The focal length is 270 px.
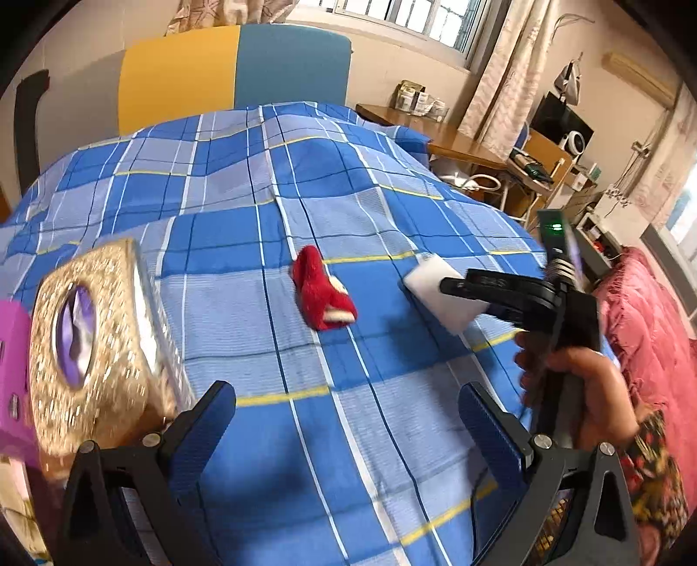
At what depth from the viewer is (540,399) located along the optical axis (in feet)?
0.54

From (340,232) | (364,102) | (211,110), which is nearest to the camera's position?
(340,232)

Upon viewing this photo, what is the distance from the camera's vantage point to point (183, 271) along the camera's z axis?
0.28 meters

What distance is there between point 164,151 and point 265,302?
1.629ft

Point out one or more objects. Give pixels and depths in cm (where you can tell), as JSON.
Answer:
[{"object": "red plush", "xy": [324, 291], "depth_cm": 25.9}, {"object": "gold box", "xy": [96, 344]}]

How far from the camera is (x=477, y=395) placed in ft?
0.31

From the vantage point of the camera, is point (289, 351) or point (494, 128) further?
point (494, 128)

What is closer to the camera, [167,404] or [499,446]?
[499,446]

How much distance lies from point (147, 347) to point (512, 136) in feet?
5.82

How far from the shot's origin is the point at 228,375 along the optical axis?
22.2 cm

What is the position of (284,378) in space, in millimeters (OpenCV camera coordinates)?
(-56, 69, 236)

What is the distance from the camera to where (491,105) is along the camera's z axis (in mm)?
1018

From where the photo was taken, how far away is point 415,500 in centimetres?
18.0

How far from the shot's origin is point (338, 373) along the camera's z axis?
251mm

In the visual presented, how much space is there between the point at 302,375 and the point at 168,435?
0.18 meters

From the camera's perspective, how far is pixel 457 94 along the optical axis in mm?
1087

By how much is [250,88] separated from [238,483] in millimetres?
924

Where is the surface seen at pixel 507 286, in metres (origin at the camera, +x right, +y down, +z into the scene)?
(0.128, -0.014, 0.185)
